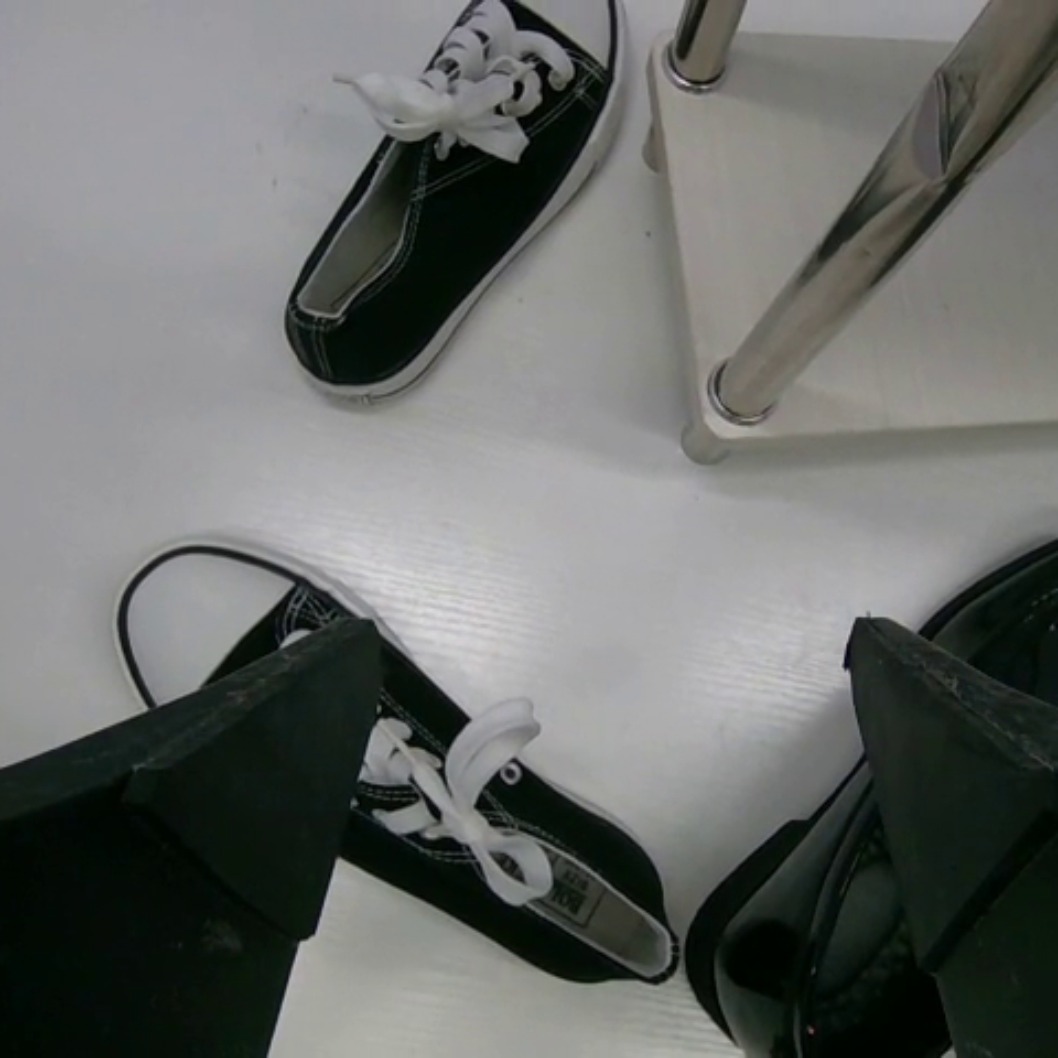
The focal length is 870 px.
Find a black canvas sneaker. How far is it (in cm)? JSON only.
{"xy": [512, 115], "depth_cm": 37.7}
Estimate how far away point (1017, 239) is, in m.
0.405
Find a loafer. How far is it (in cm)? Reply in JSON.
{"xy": [801, 964], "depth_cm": 29.9}
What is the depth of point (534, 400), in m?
0.412
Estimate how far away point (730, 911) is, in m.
0.359
